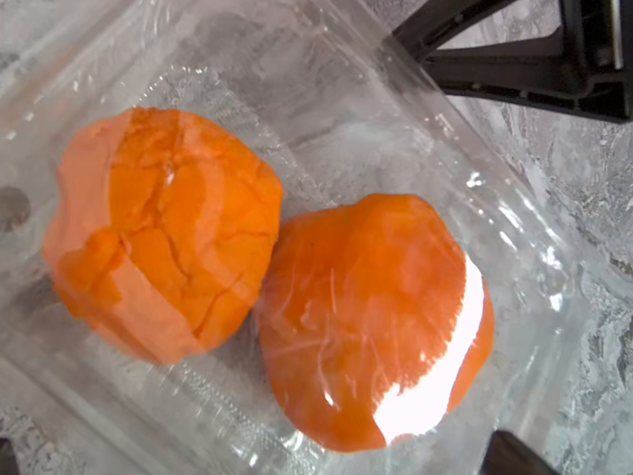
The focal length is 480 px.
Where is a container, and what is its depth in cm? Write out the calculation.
Position in the image: (232, 31)
Endpoints: (105, 466), (466, 123)
Apparent span = √((466 − 105)² + (466 − 123)²) = 498 px
Actual span ≈ 21.7 cm
Distance from the camera = focal length × actual span ÷ apparent span = 480 × 21.7 ÷ 498 = 20.9 cm
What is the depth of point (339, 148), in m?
0.214
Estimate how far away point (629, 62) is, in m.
0.148
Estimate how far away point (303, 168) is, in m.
0.205
